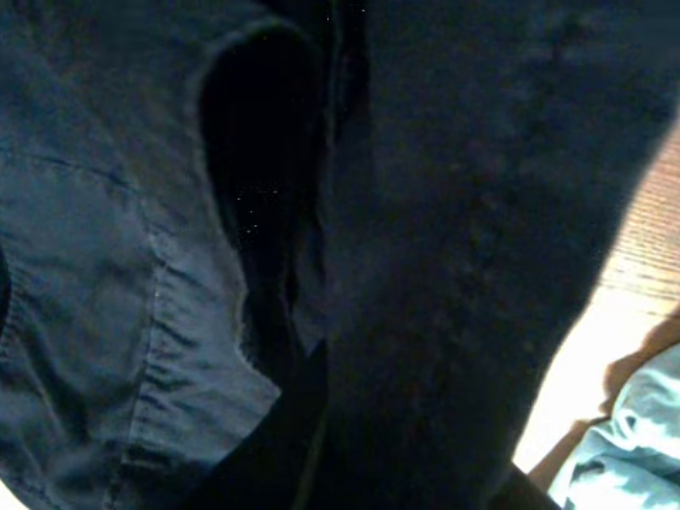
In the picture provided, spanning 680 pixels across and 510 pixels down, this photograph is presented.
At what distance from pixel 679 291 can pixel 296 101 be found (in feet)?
0.693

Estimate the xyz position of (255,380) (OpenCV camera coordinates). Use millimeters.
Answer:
(-23, 34, 126)

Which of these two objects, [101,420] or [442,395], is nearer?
[442,395]

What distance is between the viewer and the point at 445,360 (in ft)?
0.220

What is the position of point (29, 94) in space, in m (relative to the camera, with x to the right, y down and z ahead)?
(-0.096, -0.050, 0.146)

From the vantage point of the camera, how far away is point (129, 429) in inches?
5.31

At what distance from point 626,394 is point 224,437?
0.216m

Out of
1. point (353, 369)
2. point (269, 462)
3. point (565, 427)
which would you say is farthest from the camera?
point (565, 427)

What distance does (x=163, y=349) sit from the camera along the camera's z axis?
5.18 inches

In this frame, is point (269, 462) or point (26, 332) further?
point (26, 332)

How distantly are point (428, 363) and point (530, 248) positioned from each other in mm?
23

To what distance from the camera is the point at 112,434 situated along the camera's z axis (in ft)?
0.447

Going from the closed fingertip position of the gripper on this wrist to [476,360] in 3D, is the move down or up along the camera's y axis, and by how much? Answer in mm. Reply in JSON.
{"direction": "up", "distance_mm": 19}

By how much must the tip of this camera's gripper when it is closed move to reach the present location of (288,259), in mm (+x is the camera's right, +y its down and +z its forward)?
(-20, -33, 36)

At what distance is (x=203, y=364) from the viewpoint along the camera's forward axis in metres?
0.128

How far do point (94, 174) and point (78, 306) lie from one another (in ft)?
0.133

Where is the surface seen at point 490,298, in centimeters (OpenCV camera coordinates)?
(2.2, 0.6, 6.7)

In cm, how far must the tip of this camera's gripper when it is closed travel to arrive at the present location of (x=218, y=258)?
5.9

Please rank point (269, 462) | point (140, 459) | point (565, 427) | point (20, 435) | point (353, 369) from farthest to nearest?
point (565, 427), point (20, 435), point (140, 459), point (353, 369), point (269, 462)

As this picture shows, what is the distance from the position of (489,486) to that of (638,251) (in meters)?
0.204

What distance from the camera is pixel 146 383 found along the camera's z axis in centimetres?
13.3

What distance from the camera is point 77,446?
0.140m

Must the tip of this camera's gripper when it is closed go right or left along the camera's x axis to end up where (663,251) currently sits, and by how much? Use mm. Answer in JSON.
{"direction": "right", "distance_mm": 148}

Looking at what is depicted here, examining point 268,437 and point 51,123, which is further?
point 51,123

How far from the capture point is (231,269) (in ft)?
0.407

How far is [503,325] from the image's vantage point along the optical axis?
0.066 meters

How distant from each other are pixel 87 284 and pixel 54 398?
0.036 meters
